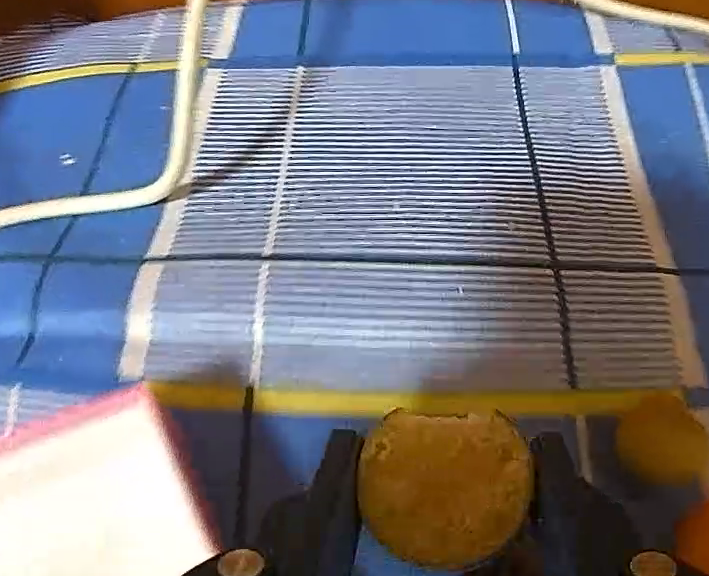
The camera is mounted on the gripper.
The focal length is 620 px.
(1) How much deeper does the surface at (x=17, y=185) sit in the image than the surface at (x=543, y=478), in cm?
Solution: ~13.2 centimetres
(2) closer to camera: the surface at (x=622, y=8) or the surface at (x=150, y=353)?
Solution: the surface at (x=150, y=353)
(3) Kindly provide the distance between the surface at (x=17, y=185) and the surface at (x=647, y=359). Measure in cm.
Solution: ~25.0 centimetres
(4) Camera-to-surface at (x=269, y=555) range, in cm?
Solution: ~8.0 centimetres
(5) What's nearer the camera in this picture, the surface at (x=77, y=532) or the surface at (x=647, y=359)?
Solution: the surface at (x=77, y=532)
